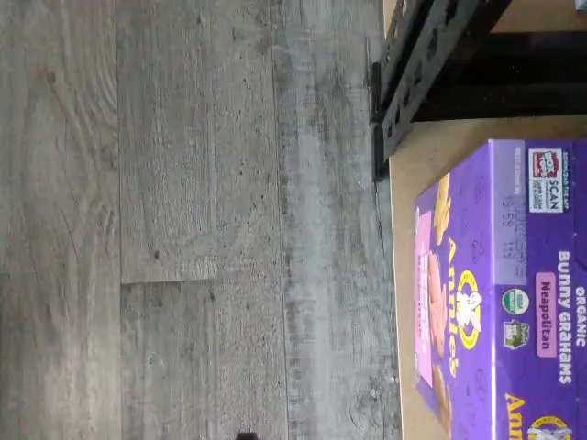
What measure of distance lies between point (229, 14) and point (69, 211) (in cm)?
23.3

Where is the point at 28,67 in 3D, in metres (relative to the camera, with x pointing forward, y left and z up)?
(0.513, 0.251, 0.150)

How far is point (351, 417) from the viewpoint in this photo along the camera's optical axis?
47.7cm

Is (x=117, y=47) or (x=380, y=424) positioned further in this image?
(x=117, y=47)

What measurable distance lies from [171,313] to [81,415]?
0.12m

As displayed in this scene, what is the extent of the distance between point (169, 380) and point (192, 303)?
0.226 feet

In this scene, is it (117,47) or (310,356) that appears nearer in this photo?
(310,356)

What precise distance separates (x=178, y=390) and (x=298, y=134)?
25.1 cm

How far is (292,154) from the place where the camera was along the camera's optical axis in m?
0.50

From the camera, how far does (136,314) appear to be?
0.49 metres

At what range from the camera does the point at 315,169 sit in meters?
0.50

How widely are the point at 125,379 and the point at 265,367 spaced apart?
0.404 ft

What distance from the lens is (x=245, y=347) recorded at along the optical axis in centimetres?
48.5

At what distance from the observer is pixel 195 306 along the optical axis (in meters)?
0.49

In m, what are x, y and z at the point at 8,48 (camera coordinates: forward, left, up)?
(0.515, 0.271, 0.168)

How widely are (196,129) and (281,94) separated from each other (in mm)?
83

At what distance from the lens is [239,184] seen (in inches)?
19.61

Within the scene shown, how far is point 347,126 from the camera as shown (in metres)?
0.50

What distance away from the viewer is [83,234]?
0.50 metres

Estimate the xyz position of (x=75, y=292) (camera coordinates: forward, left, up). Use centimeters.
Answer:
(49.4, 20.0, -5.6)
